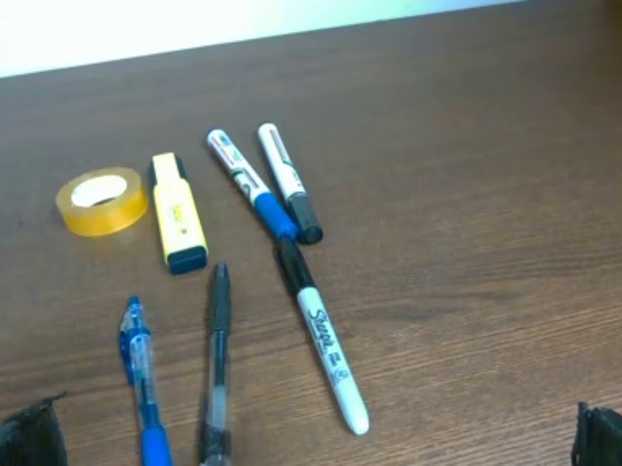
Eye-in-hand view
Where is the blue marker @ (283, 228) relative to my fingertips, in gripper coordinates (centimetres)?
left: 2.7 centimetres, down: 6.0 centimetres, forward: 23.3 centimetres
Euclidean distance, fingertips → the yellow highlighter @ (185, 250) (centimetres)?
about 24.1 centimetres
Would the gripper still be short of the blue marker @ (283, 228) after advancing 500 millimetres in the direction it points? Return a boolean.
false
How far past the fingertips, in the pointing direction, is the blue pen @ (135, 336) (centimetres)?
about 15.9 centimetres
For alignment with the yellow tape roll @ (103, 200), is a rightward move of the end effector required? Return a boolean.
false
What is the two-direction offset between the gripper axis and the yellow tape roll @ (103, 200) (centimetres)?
left: 15.3 centimetres, down: 5.4 centimetres
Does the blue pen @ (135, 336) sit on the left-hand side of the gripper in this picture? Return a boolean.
true
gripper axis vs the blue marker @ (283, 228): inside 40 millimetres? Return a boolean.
false
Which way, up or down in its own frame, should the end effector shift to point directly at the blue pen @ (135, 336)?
down
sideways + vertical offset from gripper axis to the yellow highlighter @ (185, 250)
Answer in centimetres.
left: 8.4 centimetres, down: 6.7 centimetres
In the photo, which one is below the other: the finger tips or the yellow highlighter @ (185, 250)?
the finger tips
